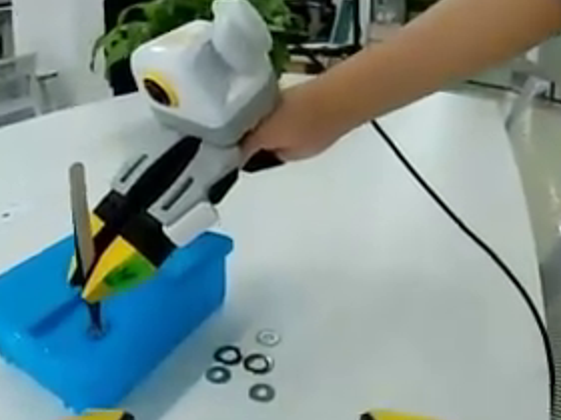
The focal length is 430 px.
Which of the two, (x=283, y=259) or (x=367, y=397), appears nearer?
(x=367, y=397)

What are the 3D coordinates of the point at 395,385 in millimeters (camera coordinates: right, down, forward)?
(77, 112, 252)

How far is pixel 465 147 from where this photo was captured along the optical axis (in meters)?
0.83

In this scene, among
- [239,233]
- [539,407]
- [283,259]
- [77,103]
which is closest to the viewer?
[539,407]

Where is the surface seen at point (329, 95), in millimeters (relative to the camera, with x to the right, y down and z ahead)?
(34, -78, 278)

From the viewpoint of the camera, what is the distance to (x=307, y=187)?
1.877 feet

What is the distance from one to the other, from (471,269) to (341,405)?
0.22 m

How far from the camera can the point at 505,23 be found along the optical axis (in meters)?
0.24

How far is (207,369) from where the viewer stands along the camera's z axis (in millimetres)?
259

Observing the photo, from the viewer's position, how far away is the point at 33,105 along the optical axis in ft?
8.24

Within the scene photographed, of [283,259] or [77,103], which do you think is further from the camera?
[77,103]

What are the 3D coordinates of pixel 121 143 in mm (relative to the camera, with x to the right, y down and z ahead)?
(-299, -129, 755)

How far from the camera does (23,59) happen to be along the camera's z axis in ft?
7.71

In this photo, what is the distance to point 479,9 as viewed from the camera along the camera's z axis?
241mm

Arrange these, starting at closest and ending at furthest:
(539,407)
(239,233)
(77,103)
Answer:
(539,407) → (239,233) → (77,103)

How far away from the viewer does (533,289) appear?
1.157ft

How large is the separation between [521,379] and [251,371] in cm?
19.3

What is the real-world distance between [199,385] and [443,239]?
12.31 inches

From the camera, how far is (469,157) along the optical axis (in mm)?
762

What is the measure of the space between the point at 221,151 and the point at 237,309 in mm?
131

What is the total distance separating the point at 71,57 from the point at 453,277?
3132 millimetres

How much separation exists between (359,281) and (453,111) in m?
1.10

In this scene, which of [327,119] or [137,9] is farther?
[137,9]
